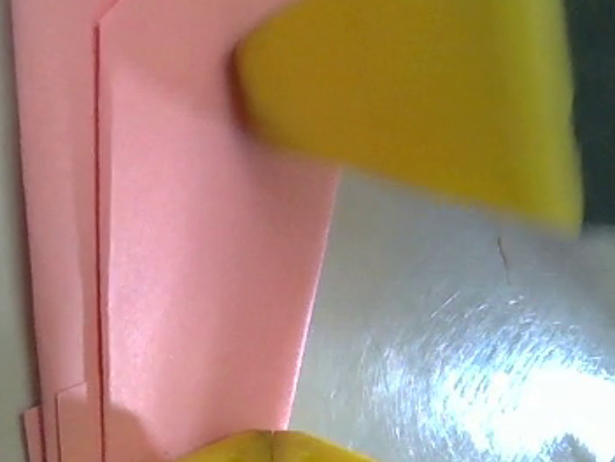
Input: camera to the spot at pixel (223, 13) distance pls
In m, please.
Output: 0.083m or so.
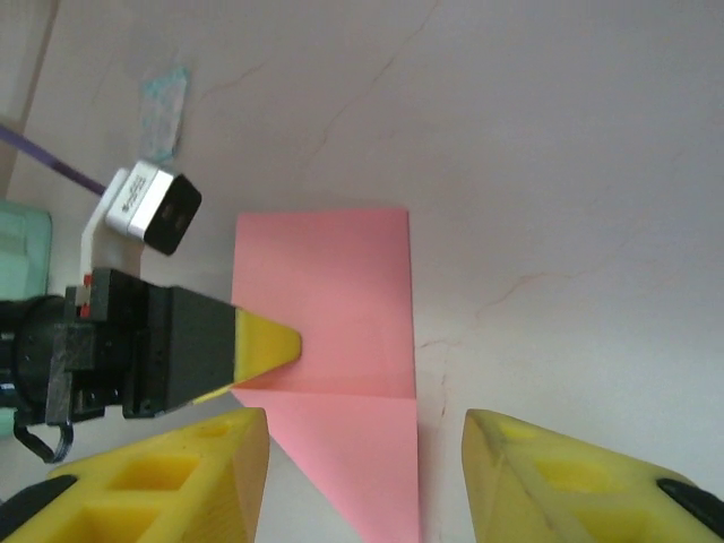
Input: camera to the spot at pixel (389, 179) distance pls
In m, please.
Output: 0.266m or so.
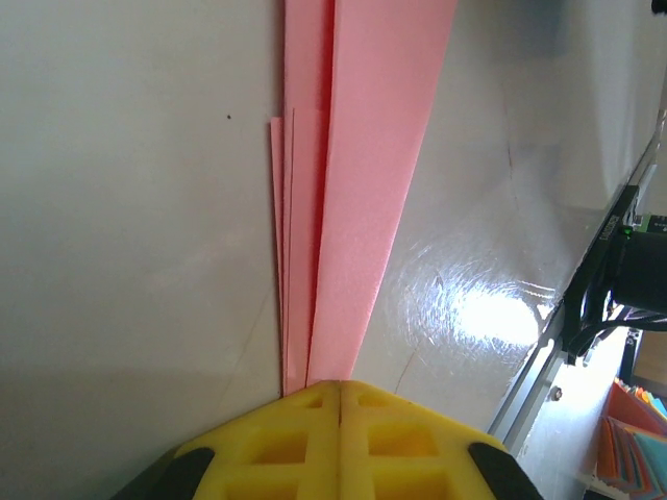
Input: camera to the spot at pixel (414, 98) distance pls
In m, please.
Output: 0.095m or so.
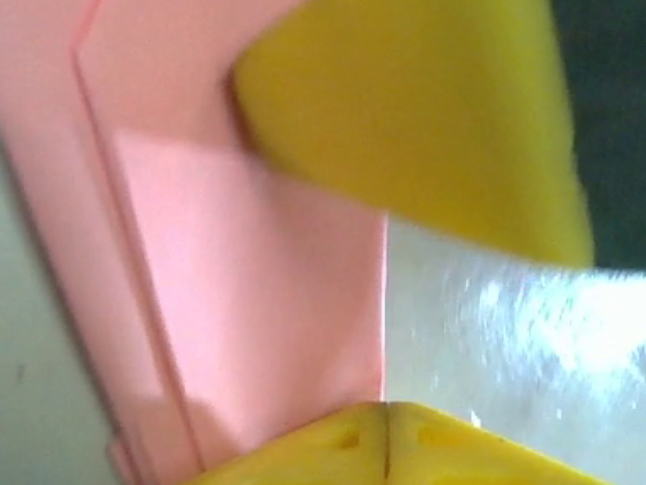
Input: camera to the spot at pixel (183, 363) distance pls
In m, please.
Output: 0.078m or so.
